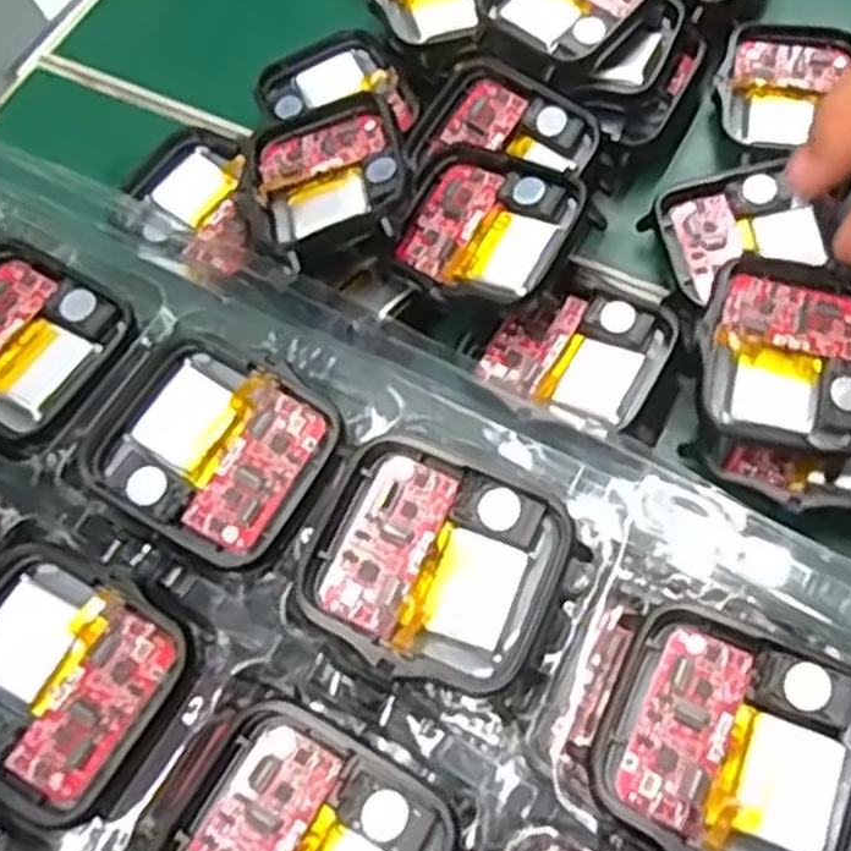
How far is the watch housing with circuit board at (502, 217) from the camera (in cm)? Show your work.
Edges: (508, 157), (440, 299)
Actual span ≈ 3.6 cm
Span in the image = sqrt((508 - 440)^2 + (299 - 157)^2) = 157 px
Focal length ≈ 970 px
Depth = focal length * actual span / span in the image = 970 * 3.6 / 157 = 22.2 cm
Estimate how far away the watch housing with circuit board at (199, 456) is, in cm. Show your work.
Edges: (133, 395), (298, 505)
Actual span ≈ 3.8 cm
Span in the image = sqrt((298 - 133)^2 + (505 - 395)^2) = 198 px
Depth = focal length * actual span / span in the image = 970 * 3.8 / 198 = 18.6 cm
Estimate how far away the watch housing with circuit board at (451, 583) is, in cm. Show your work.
Edges: (327, 523), (549, 617)
Actual span ≈ 4.3 cm
Span in the image = sqrt((549 - 327)^2 + (617 - 523)^2) = 241 px
Depth = focal length * actual span / span in the image = 970 * 4.3 / 241 = 17.3 cm
